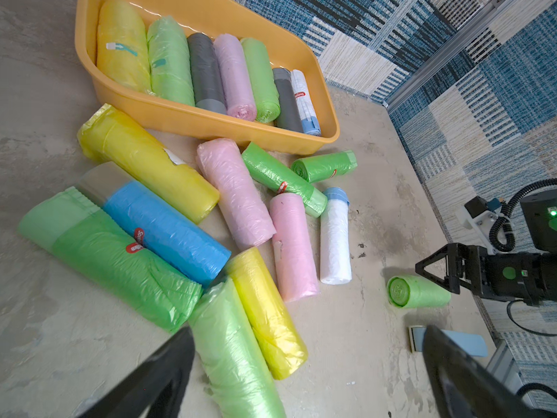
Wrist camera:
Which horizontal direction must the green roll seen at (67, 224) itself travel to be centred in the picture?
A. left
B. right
B.
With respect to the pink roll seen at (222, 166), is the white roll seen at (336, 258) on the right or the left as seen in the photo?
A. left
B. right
B.
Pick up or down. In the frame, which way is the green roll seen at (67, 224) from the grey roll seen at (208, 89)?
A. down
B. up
A.
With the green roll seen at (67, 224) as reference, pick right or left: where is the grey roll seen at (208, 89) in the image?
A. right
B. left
A.
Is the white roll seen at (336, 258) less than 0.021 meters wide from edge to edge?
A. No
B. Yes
A.
